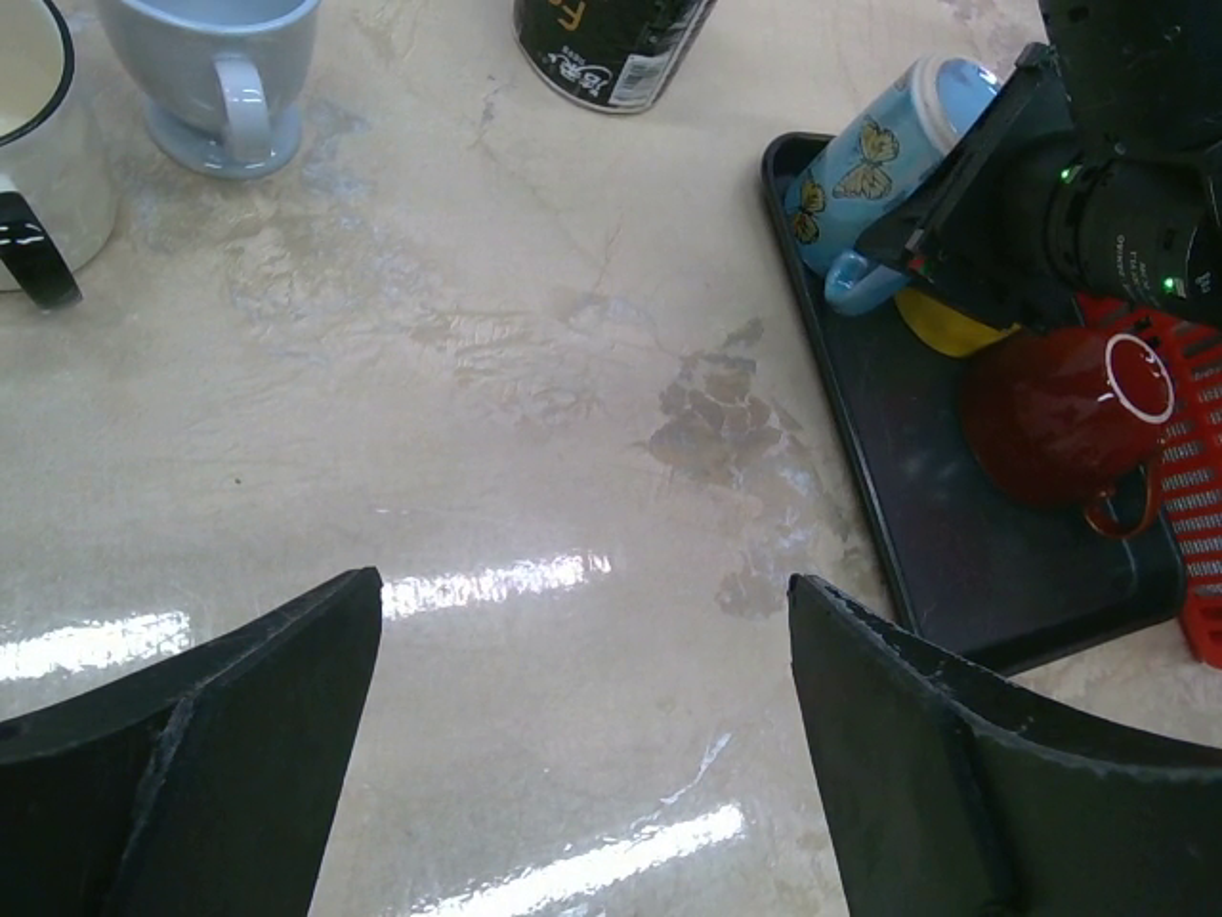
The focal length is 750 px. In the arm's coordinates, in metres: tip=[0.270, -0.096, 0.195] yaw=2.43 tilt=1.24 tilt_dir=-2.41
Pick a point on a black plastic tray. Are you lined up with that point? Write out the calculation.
Black plastic tray: at (1012, 587)
Going straight down, the gripper lands at: (443, 674)
Gap right in the picture ≈ 0.332 m
Gap up in the picture ≈ 0.062 m
Picture right, in the arm's axes = (cos(yaw), sin(yaw)) = (cos(2.43), sin(2.43)) = (-0.757, 0.653)
Picture up, in the arm's axes = (-sin(yaw), cos(yaw)) = (-0.653, -0.757)
Move = gap right × picture right + gap up × picture up = 0.332 × (-0.757, 0.653) + 0.062 × (-0.653, -0.757) = (-0.292, 0.170) m
Target = tip + move = (0.270, -0.096) + (-0.292, 0.170) = (-0.022, 0.074) m
Length of the move = √((-0.292)² + 0.170²) = 0.338 m
Lined up (within 0.02 m)? 0.338 ≥ 0.02, so no
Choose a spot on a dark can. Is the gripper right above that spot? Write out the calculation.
Dark can: at (613, 56)
Going straight down, the gripper lands at: (443, 674)
Gap right in the picture ≈ 0.055 m
Gap up in the picture ≈ 0.319 m
Picture right, in the arm's axes = (cos(yaw), sin(yaw)) = (cos(2.43), sin(2.43)) = (-0.757, 0.653)
Picture up, in the arm's axes = (-sin(yaw), cos(yaw)) = (-0.653, -0.757)
Move = gap right × picture right + gap up × picture up = 0.055 × (-0.757, 0.653) + 0.319 × (-0.653, -0.757) = (-0.250, -0.206) m
Target = tip + move = (0.270, -0.096) + (-0.250, -0.206) = (0.020, -0.302) m
Length of the move = √((-0.250)² + (-0.206)²) = 0.324 m
Lined up (within 0.02 m)? 0.324 ≥ 0.02, so no
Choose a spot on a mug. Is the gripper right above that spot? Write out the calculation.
Mug: at (1066, 409)
Going straight down, the gripper lands at: (443, 674)
Gap right in the picture ≈ 0.330 m
Gap up in the picture ≈ 0.153 m
Picture right, in the arm's axes = (cos(yaw), sin(yaw)) = (cos(2.43), sin(2.43)) = (-0.757, 0.653)
Picture up, in the arm's axes = (-sin(yaw), cos(yaw)) = (-0.653, -0.757)
Move = gap right × picture right + gap up × picture up = 0.330 × (-0.757, 0.653) + 0.153 × (-0.653, -0.757) = (-0.350, 0.100) m
Target = tip + move = (0.270, -0.096) + (-0.350, 0.100) = (-0.080, 0.004) m
Length of the move = √((-0.350)² + 0.100²) = 0.364 m
Lined up (within 0.02 m)? 0.364 ≥ 0.02, so no
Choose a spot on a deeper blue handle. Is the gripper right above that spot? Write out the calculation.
Deeper blue handle: at (860, 285)
Going straight down, the gripper lands at: (443, 674)
Gap right in the picture ≈ 0.199 m
Gap up in the picture ≈ 0.209 m
Picture right, in the arm's axes = (cos(yaw), sin(yaw)) = (cos(2.43), sin(2.43)) = (-0.757, 0.653)
Picture up, in the arm's axes = (-sin(yaw), cos(yaw)) = (-0.653, -0.757)
Move = gap right × picture right + gap up × picture up = 0.199 × (-0.757, 0.653) + 0.209 × (-0.653, -0.757) = (-0.287, -0.028) m
Target = tip + move = (0.270, -0.096) + (-0.287, -0.028) = (-0.017, -0.124) m
Length of the move = √((-0.287)² + (-0.028)²) = 0.288 m
Lined up (within 0.02 m)? 0.288 ≥ 0.02, so no
